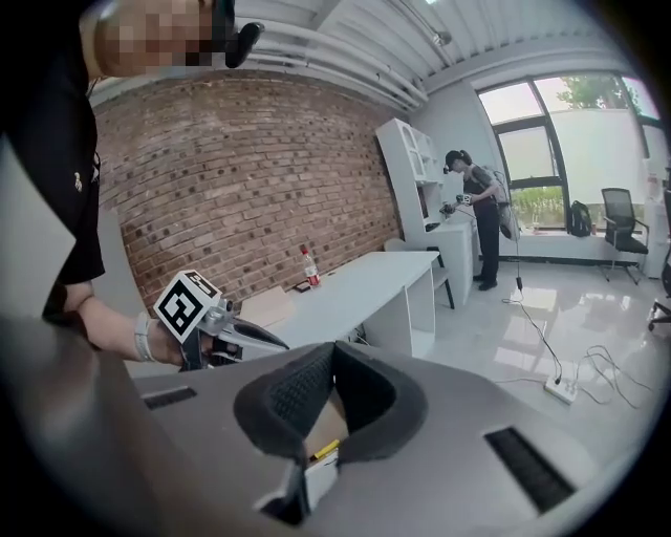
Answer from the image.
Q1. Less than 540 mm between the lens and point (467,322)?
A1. no

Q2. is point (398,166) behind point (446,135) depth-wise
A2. no

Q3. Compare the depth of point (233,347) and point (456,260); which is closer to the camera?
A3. point (233,347)

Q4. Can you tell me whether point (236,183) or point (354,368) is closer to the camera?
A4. point (354,368)

